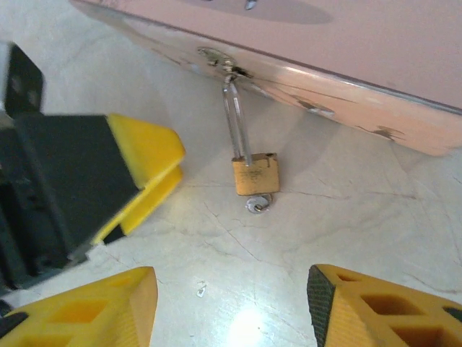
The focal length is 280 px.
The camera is 196 mm above the table.
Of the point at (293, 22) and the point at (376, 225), the point at (293, 22) is higher.
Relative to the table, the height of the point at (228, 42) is 85 mm.
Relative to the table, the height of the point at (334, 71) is 85 mm.
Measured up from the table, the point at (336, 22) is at 85 mm.
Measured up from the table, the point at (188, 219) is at 0 mm.
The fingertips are 109 mm off the table.
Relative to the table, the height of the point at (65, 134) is 121 mm.
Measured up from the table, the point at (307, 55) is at 85 mm.
